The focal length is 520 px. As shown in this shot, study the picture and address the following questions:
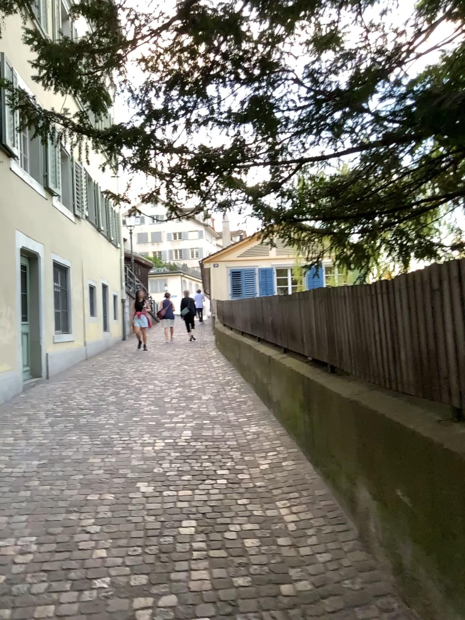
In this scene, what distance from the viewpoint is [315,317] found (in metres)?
4.22

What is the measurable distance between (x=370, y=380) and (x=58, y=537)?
6.69 ft

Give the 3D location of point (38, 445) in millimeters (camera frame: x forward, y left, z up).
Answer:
(4684, 1750, -1293)

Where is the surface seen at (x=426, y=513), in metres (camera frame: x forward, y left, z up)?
(1.98, -0.75, -0.81)

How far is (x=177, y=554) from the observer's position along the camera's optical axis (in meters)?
2.81

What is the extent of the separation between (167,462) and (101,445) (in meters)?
0.78

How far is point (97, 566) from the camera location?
268 centimetres

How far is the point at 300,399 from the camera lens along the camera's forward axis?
433 centimetres

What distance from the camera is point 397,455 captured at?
7.58 feet

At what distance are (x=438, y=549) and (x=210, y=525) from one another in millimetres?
1607

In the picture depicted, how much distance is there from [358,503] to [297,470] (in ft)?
3.76

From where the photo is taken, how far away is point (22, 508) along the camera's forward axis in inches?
134

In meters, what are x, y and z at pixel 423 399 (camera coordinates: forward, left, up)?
(2.34, -0.87, -0.44)

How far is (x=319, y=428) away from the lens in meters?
3.72

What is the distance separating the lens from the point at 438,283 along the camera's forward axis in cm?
216

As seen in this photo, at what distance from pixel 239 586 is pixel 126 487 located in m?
1.51

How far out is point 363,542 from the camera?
276 cm
